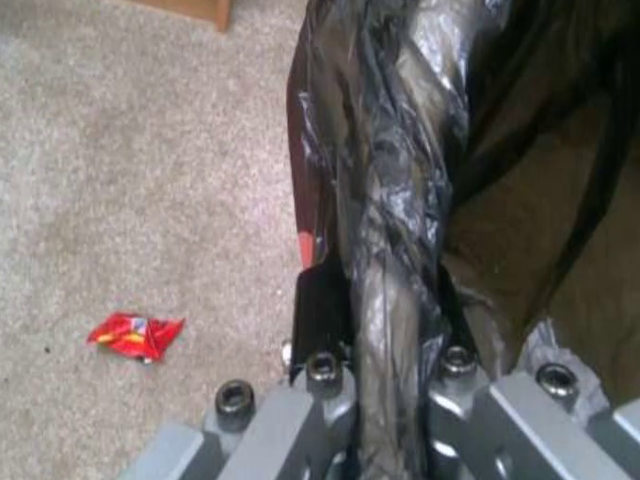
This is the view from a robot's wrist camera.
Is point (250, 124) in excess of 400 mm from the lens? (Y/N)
Y
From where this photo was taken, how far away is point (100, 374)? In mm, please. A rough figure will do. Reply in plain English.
Around 415 mm.
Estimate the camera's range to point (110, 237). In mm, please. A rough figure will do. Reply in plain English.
Roughly 481 mm from the viewpoint.
